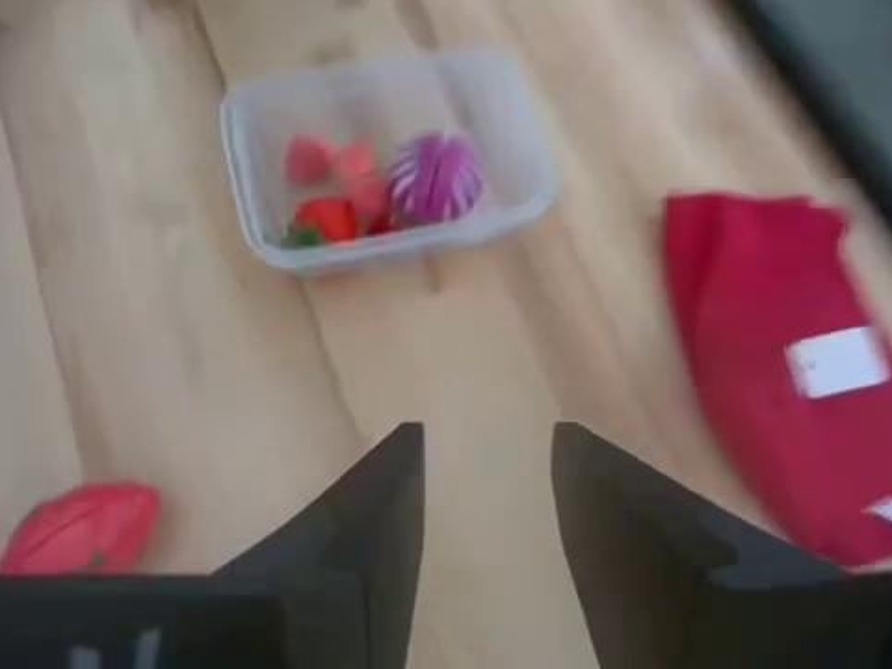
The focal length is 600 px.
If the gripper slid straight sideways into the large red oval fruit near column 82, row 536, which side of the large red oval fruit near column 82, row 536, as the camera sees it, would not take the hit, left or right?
left

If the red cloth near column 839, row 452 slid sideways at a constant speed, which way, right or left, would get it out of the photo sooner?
right

